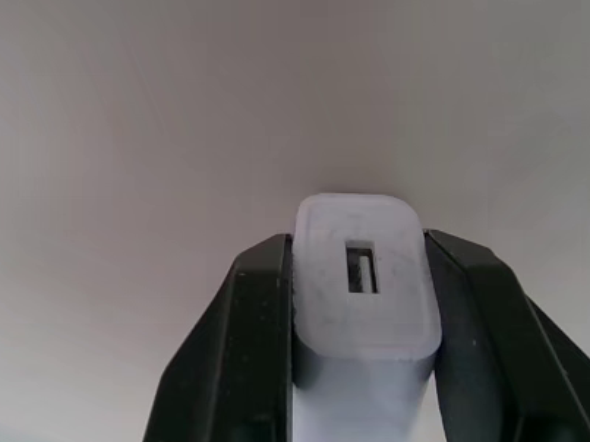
1. From the camera's point of view, is the point at (252, 255) more than 4.3 centimeters away? True or false?
true
2. In this image, is the point at (287, 128) over 19 centimeters away from the camera? True or false?
false
3. Where along the depth axis is the point at (388, 245), counting from the camera in centimeters?
9.7
4. Guess how far the point at (413, 353) is from the lens. Use centimeters.
8.2
5. Let me know the depth of the point at (584, 223). Use centimeters.
10.2
6. What's the camera depth reading for the point at (328, 327) in centimeters?
8.3
7. The point at (409, 354) is how far from the camera in centimeters?
8.2
8. Give an estimate of the distance between the point at (388, 245) and the point at (409, 354). Use centimeters.
2.1
